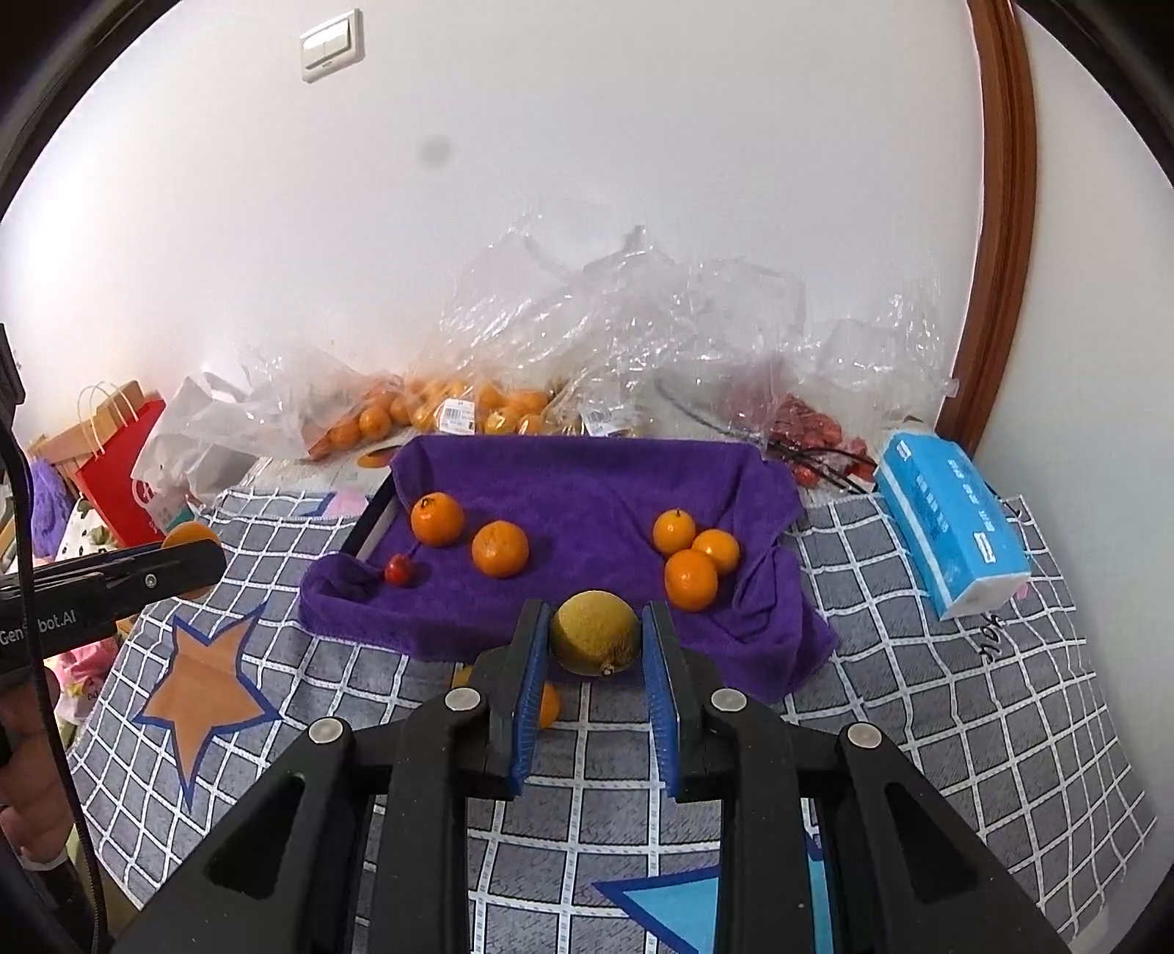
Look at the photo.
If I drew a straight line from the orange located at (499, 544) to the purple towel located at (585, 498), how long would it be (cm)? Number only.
10.0
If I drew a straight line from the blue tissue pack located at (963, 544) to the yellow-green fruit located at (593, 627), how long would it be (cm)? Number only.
28.9
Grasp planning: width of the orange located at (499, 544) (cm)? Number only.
4.2
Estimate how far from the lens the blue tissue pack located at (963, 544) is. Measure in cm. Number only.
24.0
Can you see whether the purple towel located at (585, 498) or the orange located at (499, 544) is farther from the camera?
purple towel
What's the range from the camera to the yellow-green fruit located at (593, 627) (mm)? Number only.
113
